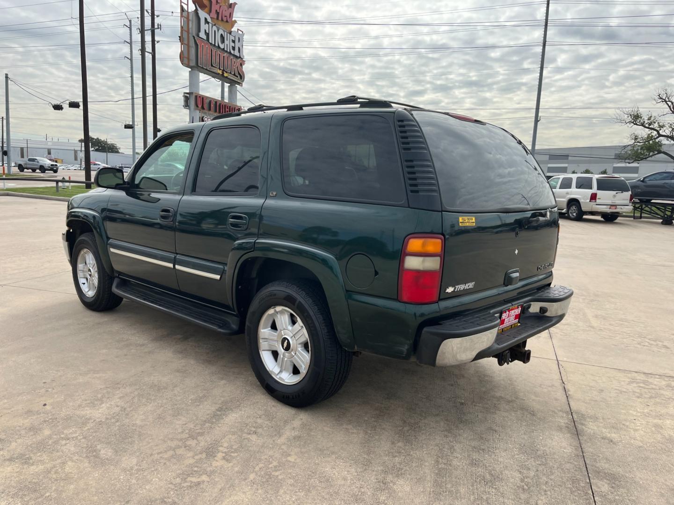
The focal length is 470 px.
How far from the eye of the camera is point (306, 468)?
7.89ft

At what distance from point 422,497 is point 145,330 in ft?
10.1

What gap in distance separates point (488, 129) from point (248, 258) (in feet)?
6.14

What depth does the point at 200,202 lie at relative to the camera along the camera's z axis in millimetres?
3504

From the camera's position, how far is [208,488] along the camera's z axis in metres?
2.23

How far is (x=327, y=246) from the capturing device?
2.69m

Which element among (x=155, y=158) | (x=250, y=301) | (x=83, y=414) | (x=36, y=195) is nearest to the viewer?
(x=83, y=414)

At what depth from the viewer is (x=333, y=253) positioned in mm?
2664

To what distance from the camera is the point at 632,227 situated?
16.1 metres

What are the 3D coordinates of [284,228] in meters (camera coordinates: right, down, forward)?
(-0.32, -0.15, 2.91)

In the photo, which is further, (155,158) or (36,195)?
(36,195)

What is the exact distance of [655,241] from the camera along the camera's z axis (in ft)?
39.7

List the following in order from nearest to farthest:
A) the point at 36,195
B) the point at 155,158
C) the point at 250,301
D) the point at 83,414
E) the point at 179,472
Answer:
1. the point at 179,472
2. the point at 83,414
3. the point at 250,301
4. the point at 155,158
5. the point at 36,195

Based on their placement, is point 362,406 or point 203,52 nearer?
point 362,406

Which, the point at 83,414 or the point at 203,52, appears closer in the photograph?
the point at 83,414

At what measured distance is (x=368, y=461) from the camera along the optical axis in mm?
2484

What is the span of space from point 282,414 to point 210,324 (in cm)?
89

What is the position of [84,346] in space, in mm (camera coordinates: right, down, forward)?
(-2092, 781, 3891)

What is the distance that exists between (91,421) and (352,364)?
1.87m

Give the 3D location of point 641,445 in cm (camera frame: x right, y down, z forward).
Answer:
(176, 112, 272)

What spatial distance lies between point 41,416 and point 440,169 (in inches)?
108

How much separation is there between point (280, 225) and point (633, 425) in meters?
2.54

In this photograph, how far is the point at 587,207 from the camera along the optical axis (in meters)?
17.0
